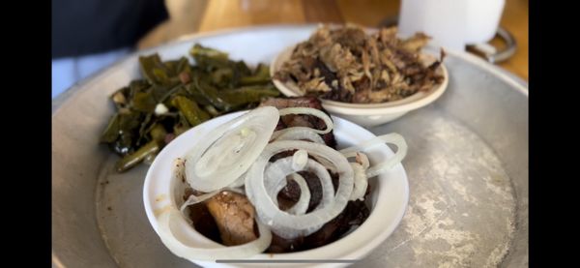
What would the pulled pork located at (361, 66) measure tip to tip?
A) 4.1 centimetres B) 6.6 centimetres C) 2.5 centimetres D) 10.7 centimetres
D
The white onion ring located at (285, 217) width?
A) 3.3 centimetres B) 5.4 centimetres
B
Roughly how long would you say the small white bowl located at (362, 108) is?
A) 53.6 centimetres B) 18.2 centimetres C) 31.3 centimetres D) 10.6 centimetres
D
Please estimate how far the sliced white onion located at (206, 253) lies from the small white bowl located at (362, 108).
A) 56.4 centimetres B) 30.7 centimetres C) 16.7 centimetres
C
